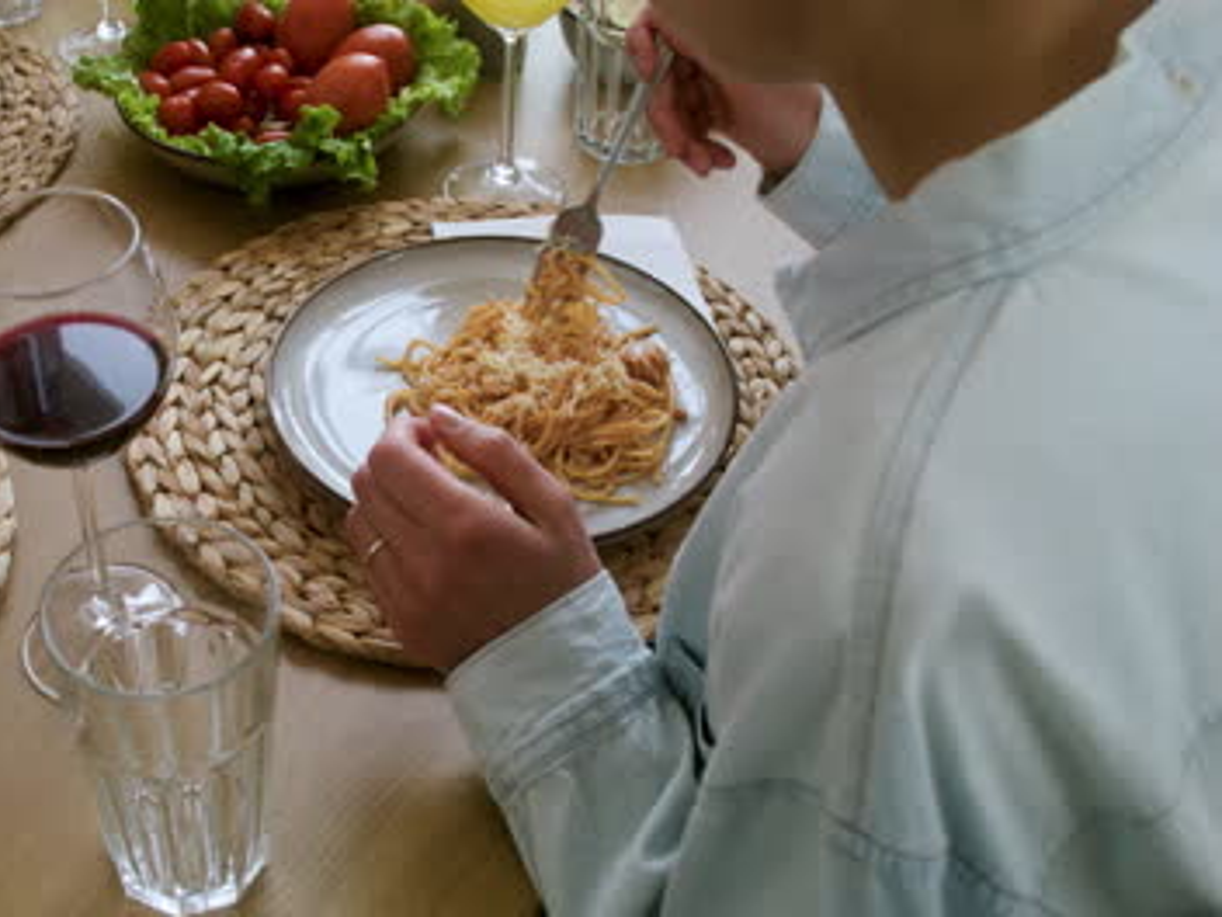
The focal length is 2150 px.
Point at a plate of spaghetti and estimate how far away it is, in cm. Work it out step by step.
Position in the image: (512, 369)
Endpoints: (279, 342), (734, 401)
Size in the image = √((734 − 279)² + (401 − 342)²) = 459 px
Actual size ≈ 25.4 cm
Depth = focal length × actual size / size in the image = 2150 × 25.4 / 459 = 119.0 cm
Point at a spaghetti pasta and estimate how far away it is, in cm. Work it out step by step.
Position in the image: (557, 380)
Endpoints: (418, 338), (675, 425)
Size in the image = √((675 − 418)² + (425 − 338)²) = 271 px
Actual size ≈ 14.8 cm
Depth = focal length × actual size / size in the image = 2150 × 14.8 / 271 = 117.4 cm
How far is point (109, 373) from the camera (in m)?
1.019
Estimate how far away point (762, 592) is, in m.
0.866
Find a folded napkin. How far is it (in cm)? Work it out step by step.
Position in the image: (616, 241)
Endpoints: (435, 224), (696, 269)
Size in the image = √((696 − 435)² + (269 − 224)²) = 265 px
Actual size ≈ 15.9 cm
Depth = focal length × actual size / size in the image = 2150 × 15.9 / 265 = 129.0 cm
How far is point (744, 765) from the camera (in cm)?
87.4
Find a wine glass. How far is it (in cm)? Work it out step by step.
Position in the image: (57, 345)
Endpoints: (50, 189), (60, 692)
Size in the image = √((60 − 50)² + (692 − 189)²) = 503 px
Actual size ≈ 23.7 cm
Depth = focal length × actual size / size in the image = 2150 × 23.7 / 503 = 101.3 cm
